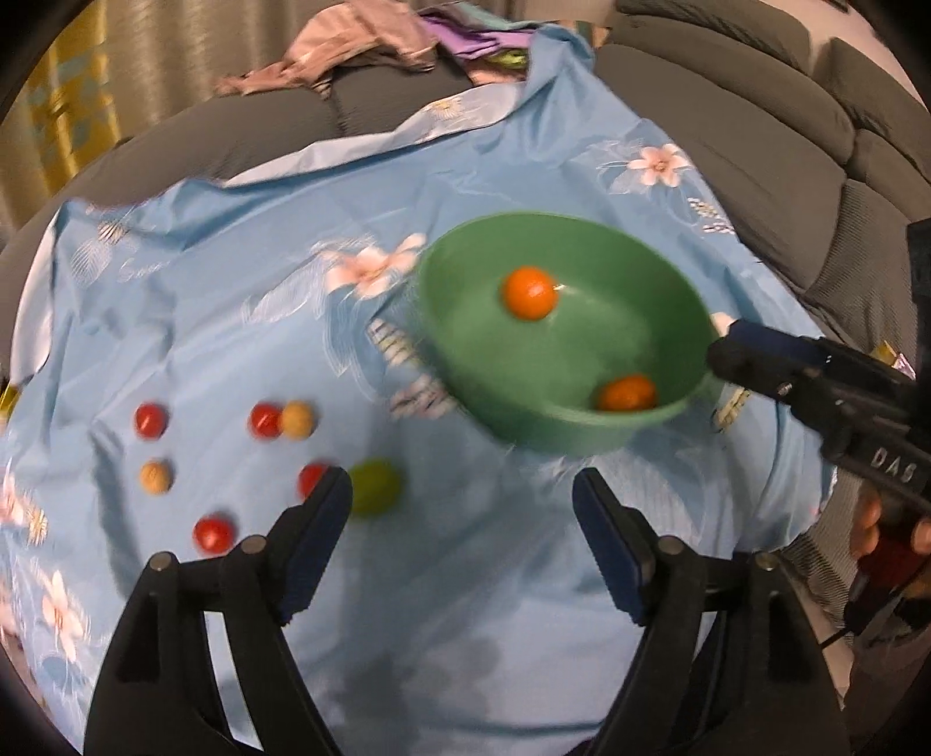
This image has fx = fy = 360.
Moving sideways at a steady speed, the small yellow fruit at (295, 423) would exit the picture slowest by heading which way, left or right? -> right
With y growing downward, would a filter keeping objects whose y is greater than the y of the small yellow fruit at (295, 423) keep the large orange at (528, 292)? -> no
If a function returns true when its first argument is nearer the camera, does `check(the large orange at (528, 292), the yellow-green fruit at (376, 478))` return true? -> no
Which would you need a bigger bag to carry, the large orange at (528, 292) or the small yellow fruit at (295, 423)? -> the large orange
